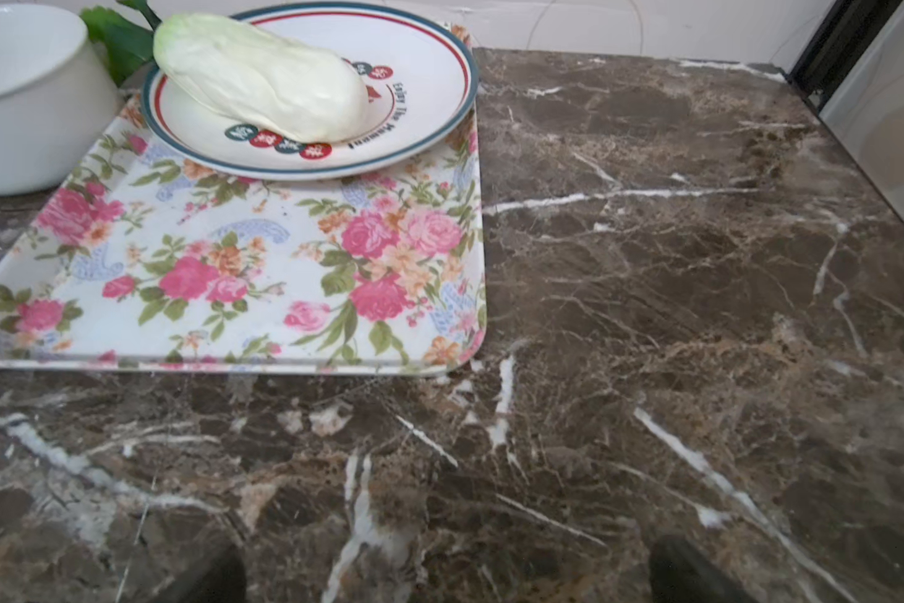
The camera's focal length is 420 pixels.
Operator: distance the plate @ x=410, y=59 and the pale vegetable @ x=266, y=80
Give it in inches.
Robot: approx. 4.8 inches
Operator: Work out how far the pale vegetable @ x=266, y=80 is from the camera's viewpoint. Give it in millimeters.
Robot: approx. 217 millimeters
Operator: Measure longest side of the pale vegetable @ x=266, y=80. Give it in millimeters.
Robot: approx. 127 millimeters
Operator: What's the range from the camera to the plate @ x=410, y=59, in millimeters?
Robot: approx. 299 millimeters
